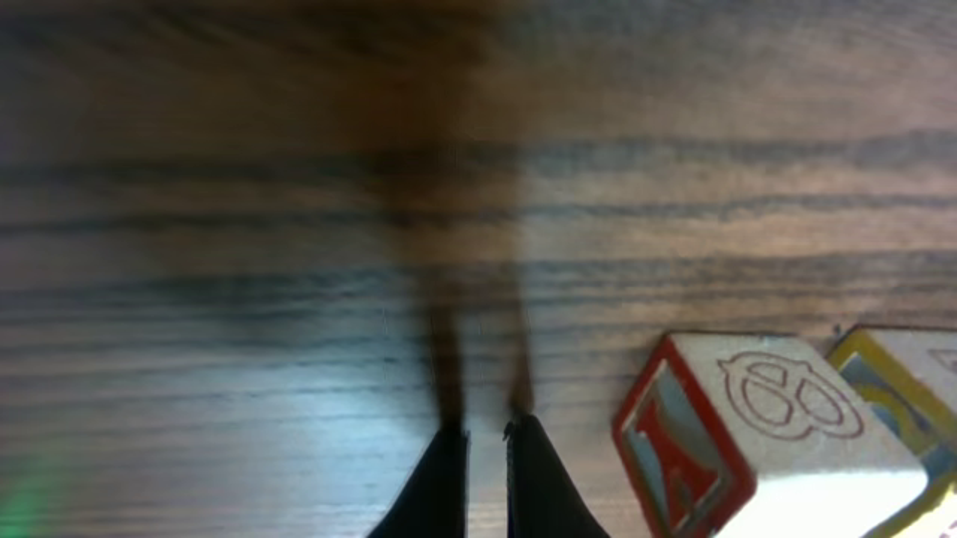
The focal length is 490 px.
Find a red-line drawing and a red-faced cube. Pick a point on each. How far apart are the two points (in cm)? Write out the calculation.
Red-line drawing: pixel (788, 404), depth ≈ 7.7 cm
Red-faced cube: pixel (758, 449), depth ≈ 6.8 cm
Difference in the image plane ≈ 1.1 cm
Depth difference = 7.7 − 6.8 = 0.9 cm
Distance = √(difference in the image plane² + depth difference²) = √(1.1² + 0.9²) = 1.4 cm
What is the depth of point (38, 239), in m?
0.058
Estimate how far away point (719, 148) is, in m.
0.065
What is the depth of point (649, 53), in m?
0.056
